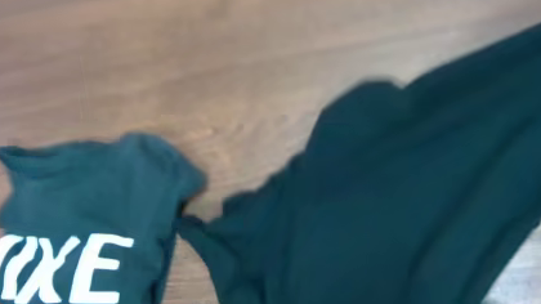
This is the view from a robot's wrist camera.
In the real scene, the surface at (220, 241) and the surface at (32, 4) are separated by 503 mm, point to point.
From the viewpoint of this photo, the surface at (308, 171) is 515 mm away.
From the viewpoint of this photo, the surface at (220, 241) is 514 mm away.
